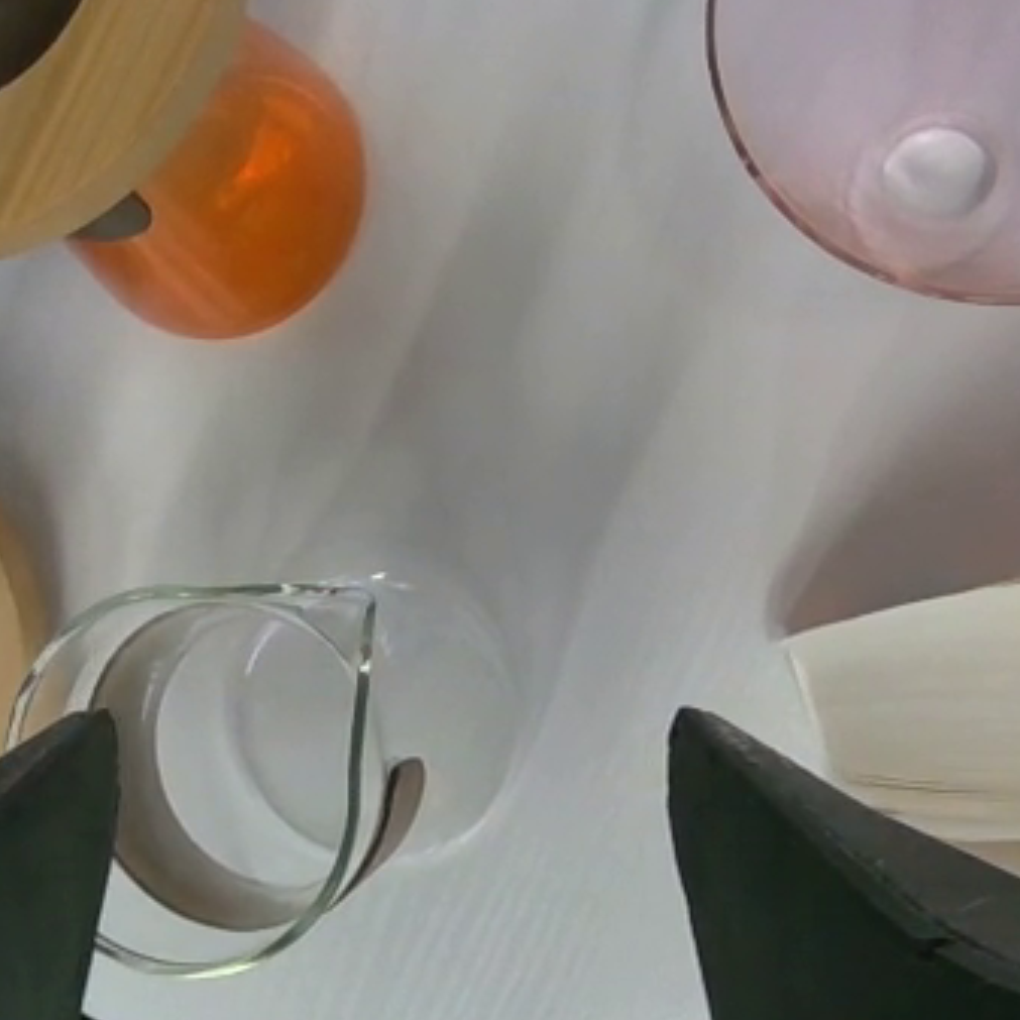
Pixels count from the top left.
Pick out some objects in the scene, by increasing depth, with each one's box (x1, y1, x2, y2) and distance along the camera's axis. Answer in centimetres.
orange glass bottle: [70, 21, 366, 339]; 30.6 cm
clear glass beaker: [9, 575, 521, 978]; 35.3 cm

